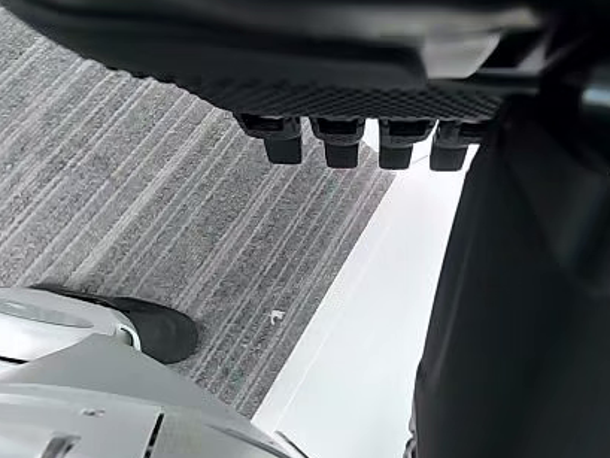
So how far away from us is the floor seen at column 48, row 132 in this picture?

0.567 metres.

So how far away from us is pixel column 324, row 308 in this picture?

0.621 metres.

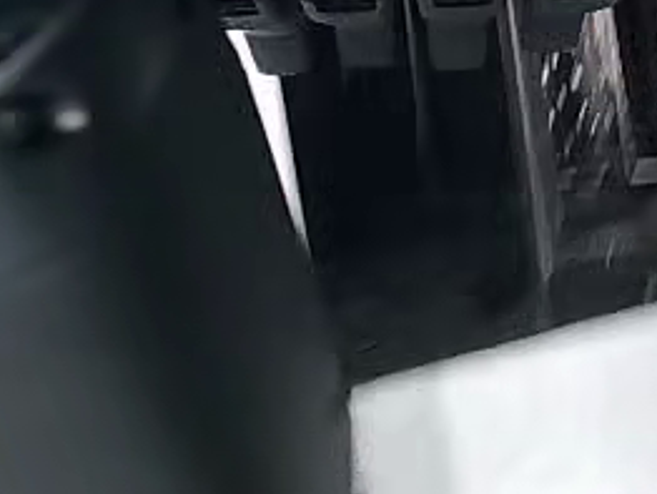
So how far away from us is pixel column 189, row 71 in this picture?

0.056 metres.

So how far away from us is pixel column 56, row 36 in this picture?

0.046 metres.

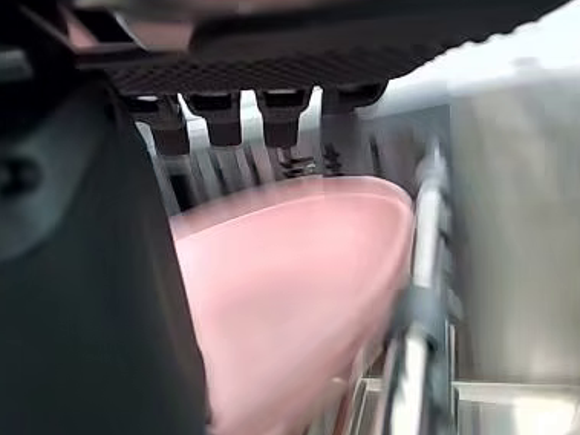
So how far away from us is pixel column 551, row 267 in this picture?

0.264 metres.

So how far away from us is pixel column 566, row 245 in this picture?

0.255 metres.

